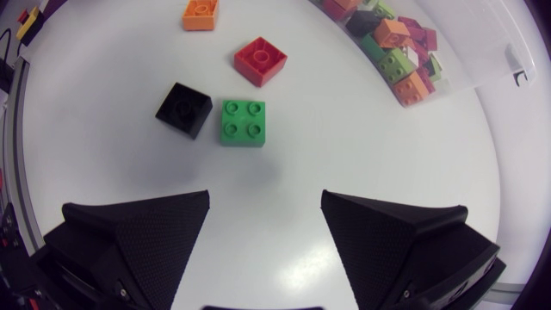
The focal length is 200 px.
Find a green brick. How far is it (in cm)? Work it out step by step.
Location: (243, 121)
Opposite edges: (242, 100), (242, 145)
Span in the image = 145 - 100 = 45 px
Real span ≈ 3.3 cm
Distance = focal length · real span / span in the image = 200 · 3.3 / 45 = 14.7 cm
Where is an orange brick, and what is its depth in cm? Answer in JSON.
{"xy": [199, 13], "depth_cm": 15.2}
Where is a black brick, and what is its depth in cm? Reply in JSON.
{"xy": [182, 109], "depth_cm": 13.1}
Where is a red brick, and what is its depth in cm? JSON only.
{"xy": [260, 60], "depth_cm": 15.8}
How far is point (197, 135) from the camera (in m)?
0.149
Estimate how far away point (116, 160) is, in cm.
13.2
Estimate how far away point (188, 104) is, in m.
0.131
